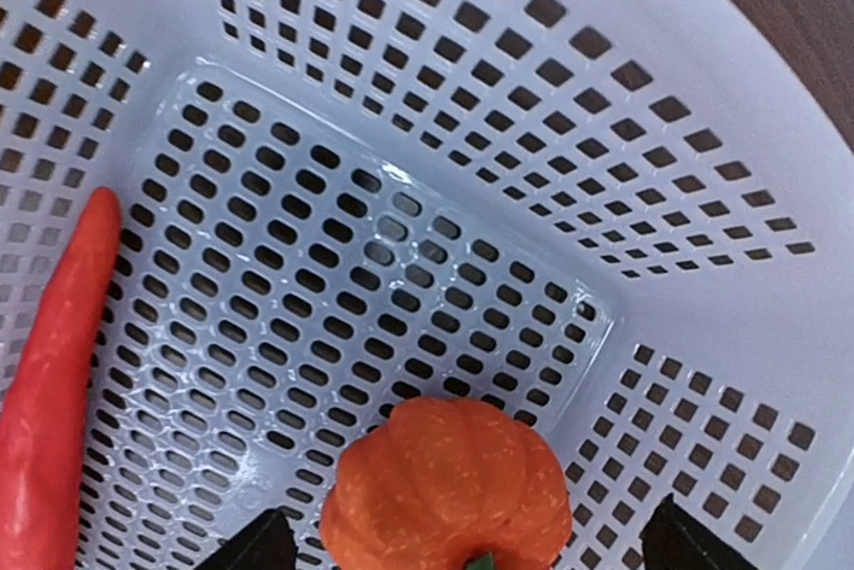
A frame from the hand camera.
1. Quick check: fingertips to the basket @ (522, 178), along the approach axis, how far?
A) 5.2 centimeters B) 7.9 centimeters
B
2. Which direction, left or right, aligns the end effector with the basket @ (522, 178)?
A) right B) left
A
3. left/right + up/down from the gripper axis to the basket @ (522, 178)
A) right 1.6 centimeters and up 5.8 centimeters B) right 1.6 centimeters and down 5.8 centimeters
A
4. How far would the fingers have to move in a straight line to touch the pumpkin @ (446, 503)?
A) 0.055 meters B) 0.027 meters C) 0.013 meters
B
